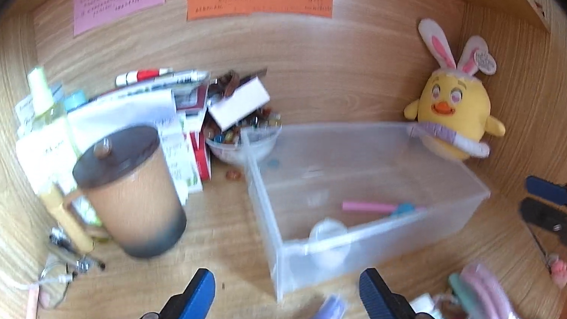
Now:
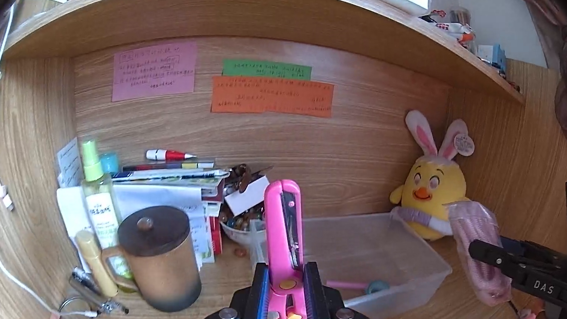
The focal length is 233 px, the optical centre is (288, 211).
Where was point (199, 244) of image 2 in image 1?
[181, 168]
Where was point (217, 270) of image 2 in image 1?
[206, 199]
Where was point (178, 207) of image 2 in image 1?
[148, 123]
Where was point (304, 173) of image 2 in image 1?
[303, 81]
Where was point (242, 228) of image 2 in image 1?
[232, 143]
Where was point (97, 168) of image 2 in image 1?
[47, 97]
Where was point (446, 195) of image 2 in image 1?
[470, 111]
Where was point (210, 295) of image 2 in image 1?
[198, 230]
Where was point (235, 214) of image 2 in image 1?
[223, 127]
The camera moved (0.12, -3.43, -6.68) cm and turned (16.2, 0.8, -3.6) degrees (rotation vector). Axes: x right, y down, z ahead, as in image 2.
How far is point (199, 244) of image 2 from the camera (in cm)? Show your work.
Same point in image 1: (181, 168)
Lens distortion: too large to triangulate
Estimated depth ≈ 32.7 cm
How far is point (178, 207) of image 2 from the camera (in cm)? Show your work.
Same point in image 1: (148, 123)
Lens distortion: too large to triangulate
Estimated depth ≈ 26.6 cm
